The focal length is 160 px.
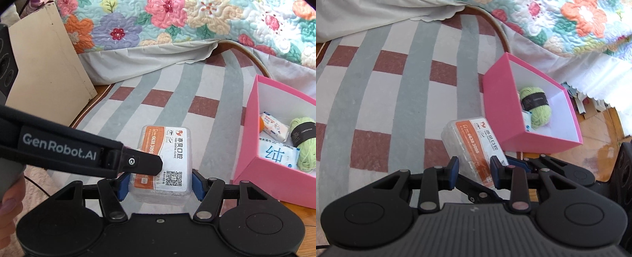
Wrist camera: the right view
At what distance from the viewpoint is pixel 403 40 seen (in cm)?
33.1

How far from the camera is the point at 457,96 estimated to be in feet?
1.17

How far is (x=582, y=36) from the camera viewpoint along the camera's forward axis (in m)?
0.31

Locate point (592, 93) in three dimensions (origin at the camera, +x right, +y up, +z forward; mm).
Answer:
(479, 136, 487)

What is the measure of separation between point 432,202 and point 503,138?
250 mm

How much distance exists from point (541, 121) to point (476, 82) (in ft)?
0.69

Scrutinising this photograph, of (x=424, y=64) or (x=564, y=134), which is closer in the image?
(x=424, y=64)

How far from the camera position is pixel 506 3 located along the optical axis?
0.28 meters

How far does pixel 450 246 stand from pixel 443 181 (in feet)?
0.20

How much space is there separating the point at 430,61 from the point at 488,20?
0.634ft

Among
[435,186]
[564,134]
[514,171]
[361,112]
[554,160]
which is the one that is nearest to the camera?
[435,186]

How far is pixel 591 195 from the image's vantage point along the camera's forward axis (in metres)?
0.06

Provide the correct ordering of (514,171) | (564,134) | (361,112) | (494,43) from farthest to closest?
(564,134)
(494,43)
(361,112)
(514,171)

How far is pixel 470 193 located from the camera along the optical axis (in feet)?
0.42

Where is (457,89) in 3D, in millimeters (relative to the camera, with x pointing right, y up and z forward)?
(-40, 93, 366)

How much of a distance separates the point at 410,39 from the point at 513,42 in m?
0.29

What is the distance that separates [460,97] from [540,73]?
0.786ft

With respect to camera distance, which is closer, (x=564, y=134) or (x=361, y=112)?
(x=361, y=112)

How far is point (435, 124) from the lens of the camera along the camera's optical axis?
307 mm

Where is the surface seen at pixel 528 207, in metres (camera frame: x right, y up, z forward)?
(0.024, -0.034, 0.059)

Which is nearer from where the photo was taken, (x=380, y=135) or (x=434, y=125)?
(x=380, y=135)

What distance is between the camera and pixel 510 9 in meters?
0.29

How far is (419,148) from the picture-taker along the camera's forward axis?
274 mm
